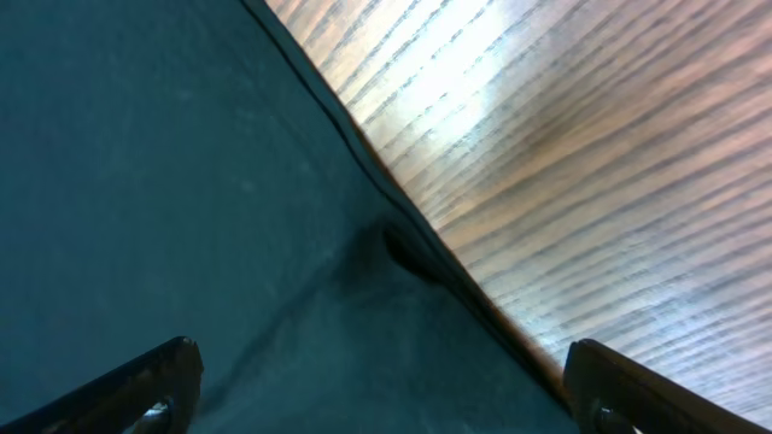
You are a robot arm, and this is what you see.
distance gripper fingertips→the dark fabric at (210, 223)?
13.5 cm
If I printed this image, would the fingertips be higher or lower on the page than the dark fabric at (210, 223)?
lower
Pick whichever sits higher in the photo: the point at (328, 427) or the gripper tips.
the gripper tips
